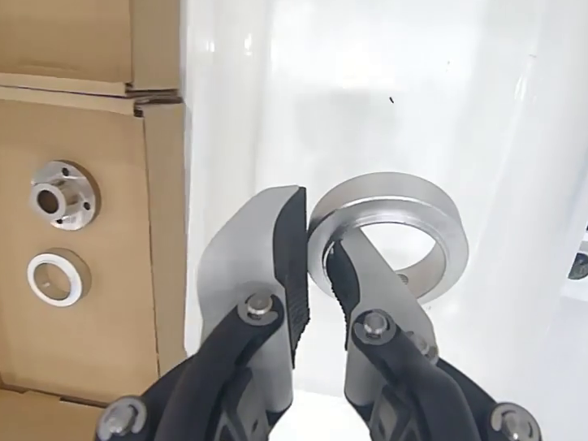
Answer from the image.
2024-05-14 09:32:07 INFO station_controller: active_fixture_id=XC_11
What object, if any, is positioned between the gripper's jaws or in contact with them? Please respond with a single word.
Ring
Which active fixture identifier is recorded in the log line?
The recorded active fixture identifier is XC_11.
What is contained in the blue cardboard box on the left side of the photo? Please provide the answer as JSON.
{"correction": "The cardboard box on the left is brown, not blue.", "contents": ["a flanged metal part", "a small metal ring"]}
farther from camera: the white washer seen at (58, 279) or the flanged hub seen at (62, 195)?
white washer
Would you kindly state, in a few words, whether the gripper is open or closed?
Partly open
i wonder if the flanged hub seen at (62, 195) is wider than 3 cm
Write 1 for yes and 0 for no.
1
